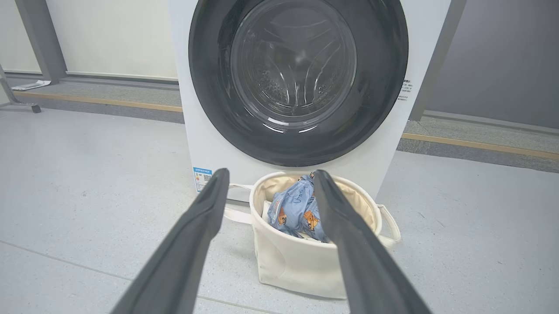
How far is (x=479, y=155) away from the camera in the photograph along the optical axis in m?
1.194

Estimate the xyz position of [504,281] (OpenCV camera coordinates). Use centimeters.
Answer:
(67.0, 38.1, 59.5)

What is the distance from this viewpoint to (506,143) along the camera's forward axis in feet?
3.825

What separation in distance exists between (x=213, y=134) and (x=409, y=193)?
0.837 meters

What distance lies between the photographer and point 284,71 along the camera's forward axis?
54.3 cm

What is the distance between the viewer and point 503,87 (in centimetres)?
124.8

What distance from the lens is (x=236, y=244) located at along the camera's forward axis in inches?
26.19

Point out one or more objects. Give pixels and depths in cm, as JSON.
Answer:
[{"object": "clothes", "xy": [292, 209], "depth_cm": 52.3}, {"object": "cream basket", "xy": [292, 266], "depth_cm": 49.4}, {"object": "white washing machine", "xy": [205, 143], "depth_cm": 67.5}]

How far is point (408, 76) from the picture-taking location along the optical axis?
18.89 inches

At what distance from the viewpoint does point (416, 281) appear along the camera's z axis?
1.892ft

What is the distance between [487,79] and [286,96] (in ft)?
4.758

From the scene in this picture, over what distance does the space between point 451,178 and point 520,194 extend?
31.3cm

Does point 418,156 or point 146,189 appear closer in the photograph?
point 146,189

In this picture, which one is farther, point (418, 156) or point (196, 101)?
point (418, 156)

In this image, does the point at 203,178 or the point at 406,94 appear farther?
the point at 203,178

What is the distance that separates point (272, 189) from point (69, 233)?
26.13 inches

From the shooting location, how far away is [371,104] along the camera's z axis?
0.490m

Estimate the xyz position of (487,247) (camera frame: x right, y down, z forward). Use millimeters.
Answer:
(714, 323, 704)
